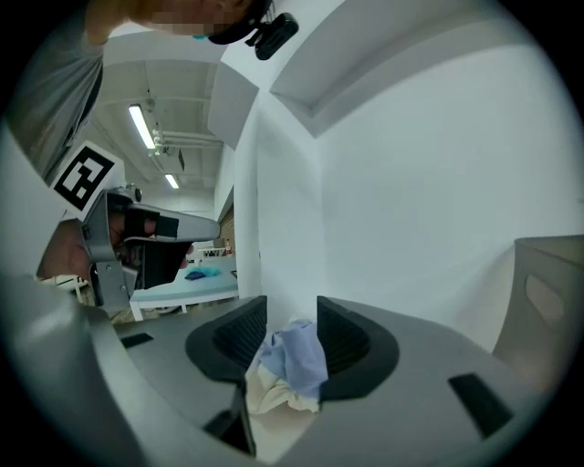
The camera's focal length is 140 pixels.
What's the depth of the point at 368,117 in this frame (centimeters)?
23.7 cm
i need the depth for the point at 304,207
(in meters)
0.355 m
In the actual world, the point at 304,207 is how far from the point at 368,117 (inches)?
10.7 in
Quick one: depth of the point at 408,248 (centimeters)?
20.1 cm
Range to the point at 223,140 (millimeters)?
597 mm
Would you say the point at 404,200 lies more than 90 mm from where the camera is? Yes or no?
Yes
